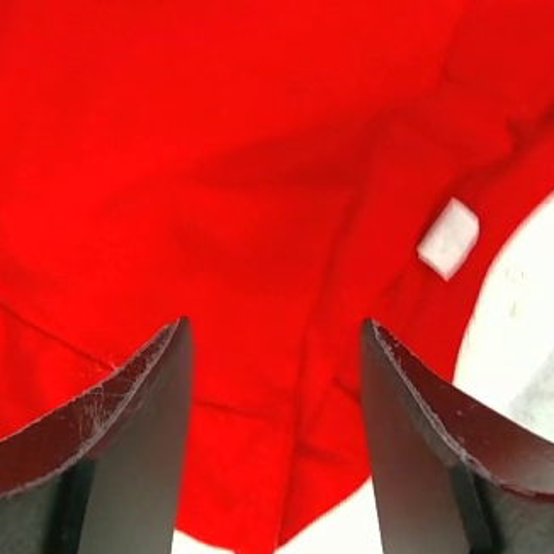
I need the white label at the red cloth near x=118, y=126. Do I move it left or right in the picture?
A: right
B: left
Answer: B
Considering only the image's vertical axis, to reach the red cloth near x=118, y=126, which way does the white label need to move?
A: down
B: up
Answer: B
